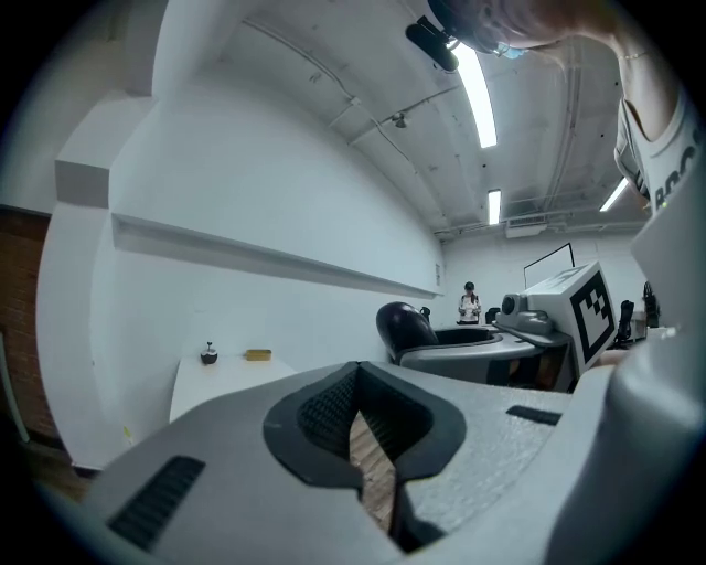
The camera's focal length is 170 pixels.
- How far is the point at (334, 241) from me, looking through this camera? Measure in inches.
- 61.6in
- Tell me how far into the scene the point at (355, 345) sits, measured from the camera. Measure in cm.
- 188.4cm
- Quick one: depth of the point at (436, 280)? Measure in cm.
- 403.8cm
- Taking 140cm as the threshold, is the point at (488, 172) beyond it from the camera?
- yep
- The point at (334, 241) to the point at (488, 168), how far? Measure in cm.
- 310.1cm
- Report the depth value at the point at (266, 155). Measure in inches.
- 41.5in
